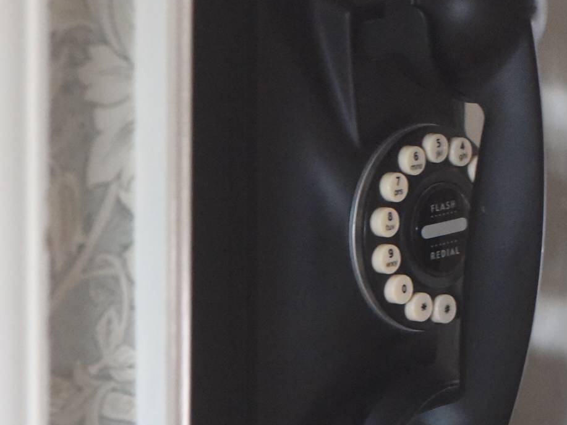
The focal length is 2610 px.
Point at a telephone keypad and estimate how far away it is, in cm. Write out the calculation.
Pixel: (415, 228)
Endpoints: (404, 327), (426, 131)
Apparent span = √((426 - 404)² + (327 - 131)²) = 197 px
Real span ≈ 7.2 cm
Depth = focal length × real span / apparent span = 2610 × 7.2 / 197 = 95.4 cm
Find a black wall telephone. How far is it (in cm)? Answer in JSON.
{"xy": [382, 278], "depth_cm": 94.2}
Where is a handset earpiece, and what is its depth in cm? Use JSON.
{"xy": [506, 231], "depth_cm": 95.0}
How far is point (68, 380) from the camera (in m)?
0.84
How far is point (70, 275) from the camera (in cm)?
83.5
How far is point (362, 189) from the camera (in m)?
0.93
